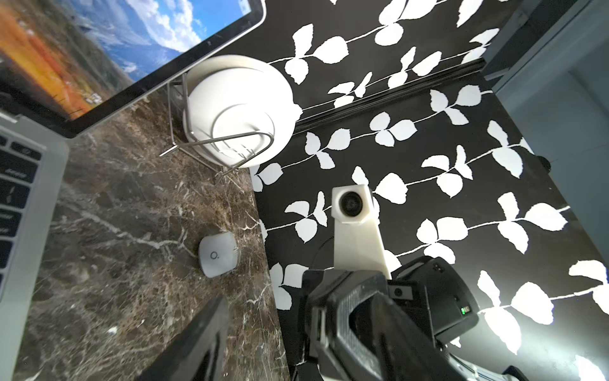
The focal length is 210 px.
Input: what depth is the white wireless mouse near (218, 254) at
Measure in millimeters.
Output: 340 mm.
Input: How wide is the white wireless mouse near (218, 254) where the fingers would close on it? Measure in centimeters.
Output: 6.7 cm.
